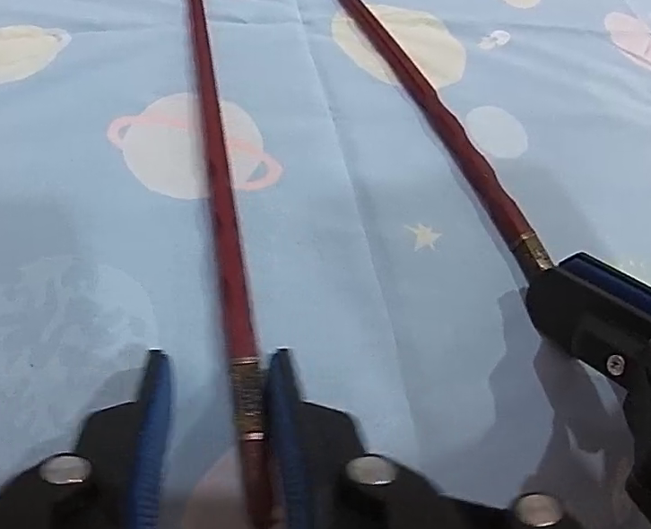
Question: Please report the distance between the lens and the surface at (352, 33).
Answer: 0.198 metres

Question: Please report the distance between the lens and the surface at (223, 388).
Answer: 0.127 metres

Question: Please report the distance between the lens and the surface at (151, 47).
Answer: 0.175 metres

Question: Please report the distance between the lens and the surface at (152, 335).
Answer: 0.129 metres

